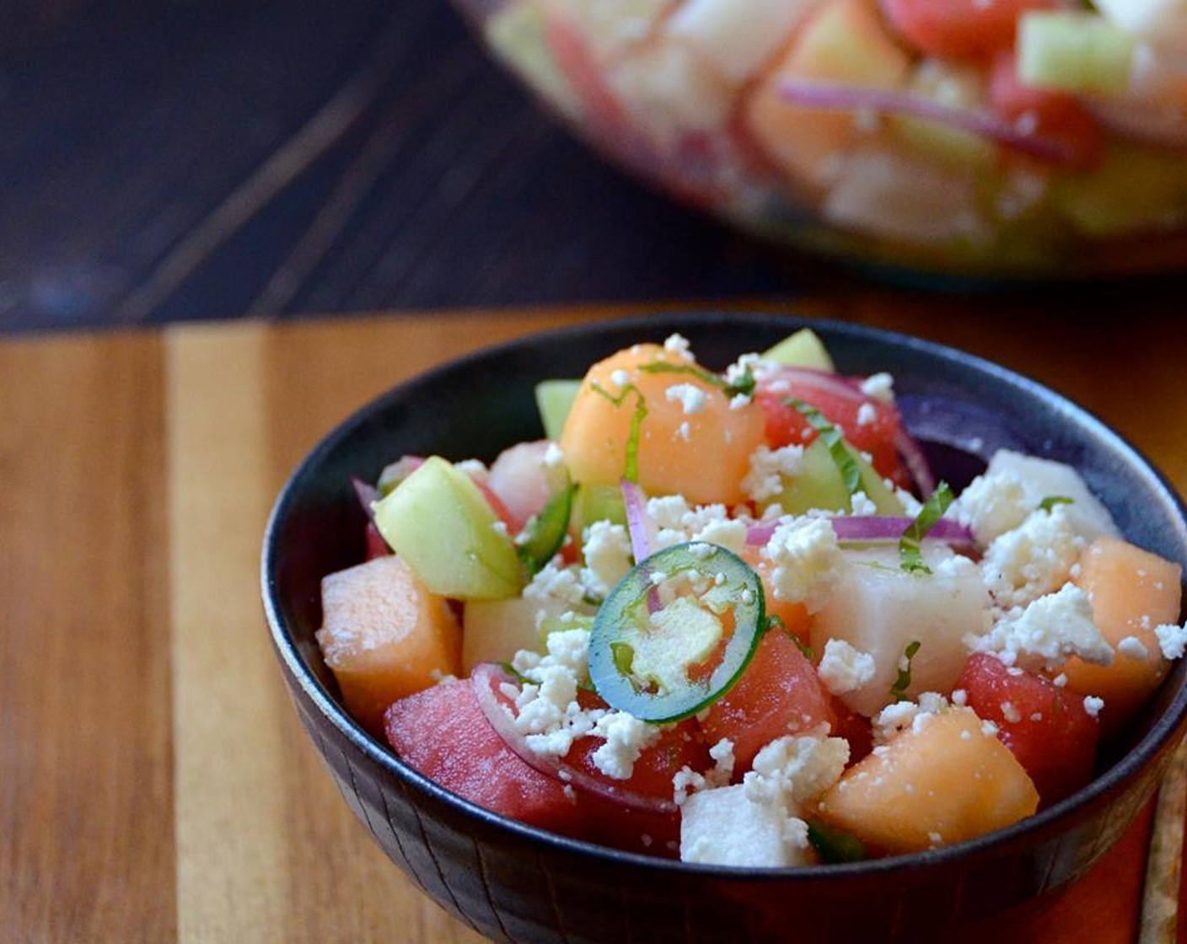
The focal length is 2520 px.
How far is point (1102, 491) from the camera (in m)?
0.376
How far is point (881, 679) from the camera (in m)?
0.333
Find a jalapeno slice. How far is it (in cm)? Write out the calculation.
Pixel: (677, 632)
Opposite edges: (610, 705), (743, 560)
Size in pixels = sqrt((743 - 610)^2 + (705 - 560)^2) = 197 px
Real size: about 2.6 cm
Depth = focal length * real size / size in pixels = 2520 * 2.6 / 197 = 33.3 cm
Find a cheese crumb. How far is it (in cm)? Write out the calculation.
Pixel: (1047, 633)
Opposite edges: (965, 644), (1096, 626)
Size in pixels = sqrt((1096 - 965)^2 + (644 - 626)^2) = 132 px
Real size: about 1.7 cm
Depth = focal length * real size / size in pixels = 2520 * 1.7 / 132 = 32.5 cm
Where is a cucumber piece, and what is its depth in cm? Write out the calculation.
Pixel: (450, 534)
Opposite edges: (400, 482), (509, 595)
Size in pixels = sqrt((509 - 400)^2 + (595 - 482)^2) = 157 px
Real size: about 2.2 cm
Depth = focal length * real size / size in pixels = 2520 * 2.2 / 157 = 35.3 cm
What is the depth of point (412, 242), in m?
0.564
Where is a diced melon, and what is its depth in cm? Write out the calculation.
Pixel: (931, 786)
Opposite edges: (819, 812), (1021, 767)
Size in pixels = sqrt((1021 - 819)^2 + (812 - 767)^2) = 207 px
Real size: about 2.6 cm
Depth = focal length * real size / size in pixels = 2520 * 2.6 / 207 = 31.7 cm
